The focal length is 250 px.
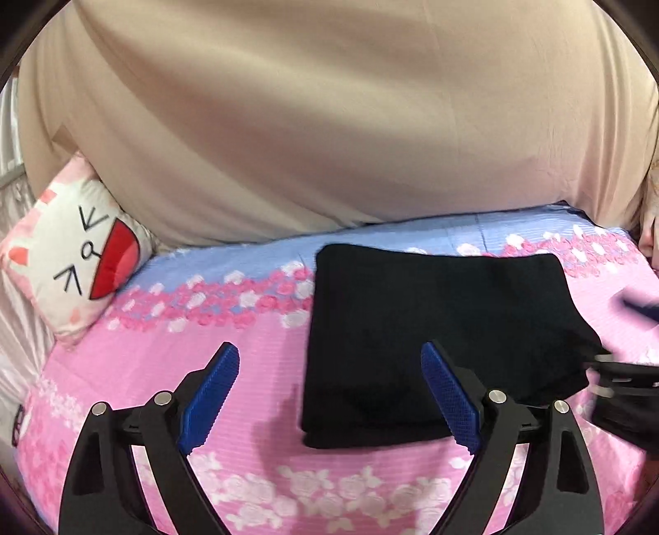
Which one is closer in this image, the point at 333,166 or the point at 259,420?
the point at 259,420

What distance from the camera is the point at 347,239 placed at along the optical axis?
425 mm

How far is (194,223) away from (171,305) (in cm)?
16.4

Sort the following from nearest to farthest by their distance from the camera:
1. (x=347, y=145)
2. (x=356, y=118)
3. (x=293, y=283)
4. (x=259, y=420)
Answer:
(x=259, y=420)
(x=356, y=118)
(x=347, y=145)
(x=293, y=283)

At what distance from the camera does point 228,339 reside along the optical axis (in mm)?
296

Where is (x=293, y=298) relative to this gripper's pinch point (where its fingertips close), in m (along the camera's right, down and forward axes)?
(-0.051, -0.005, 0.210)

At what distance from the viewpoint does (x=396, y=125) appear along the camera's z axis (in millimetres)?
255

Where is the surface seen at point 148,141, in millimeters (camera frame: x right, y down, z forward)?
(-298, -221, 290)

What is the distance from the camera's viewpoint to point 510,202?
1.147ft

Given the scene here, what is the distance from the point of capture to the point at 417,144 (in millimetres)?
271

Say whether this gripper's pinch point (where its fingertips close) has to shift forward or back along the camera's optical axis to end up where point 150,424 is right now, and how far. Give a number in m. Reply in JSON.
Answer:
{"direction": "back", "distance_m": 0.077}

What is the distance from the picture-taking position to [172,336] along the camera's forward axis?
1.022ft

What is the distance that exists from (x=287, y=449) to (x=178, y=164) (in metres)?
0.416

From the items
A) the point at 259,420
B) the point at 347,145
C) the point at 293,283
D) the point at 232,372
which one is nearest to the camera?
the point at 232,372

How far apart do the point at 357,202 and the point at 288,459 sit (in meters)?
0.343

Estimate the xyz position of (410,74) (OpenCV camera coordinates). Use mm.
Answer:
(89, -226, 207)

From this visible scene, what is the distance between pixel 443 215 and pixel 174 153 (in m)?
0.467

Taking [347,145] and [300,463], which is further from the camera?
[347,145]

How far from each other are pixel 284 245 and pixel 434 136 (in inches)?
11.97

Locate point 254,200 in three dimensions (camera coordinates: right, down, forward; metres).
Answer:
(-0.124, -0.124, 0.388)

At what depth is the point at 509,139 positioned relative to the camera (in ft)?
0.786

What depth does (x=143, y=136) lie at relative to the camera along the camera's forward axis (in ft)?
0.926

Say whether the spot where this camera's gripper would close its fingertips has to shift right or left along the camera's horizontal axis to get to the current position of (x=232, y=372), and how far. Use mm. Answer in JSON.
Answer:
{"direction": "left", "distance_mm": 46}

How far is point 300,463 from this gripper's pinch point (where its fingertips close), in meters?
0.127

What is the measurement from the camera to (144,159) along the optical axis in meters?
0.315

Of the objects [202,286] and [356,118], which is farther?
[202,286]

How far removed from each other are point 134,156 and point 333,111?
35.3 cm
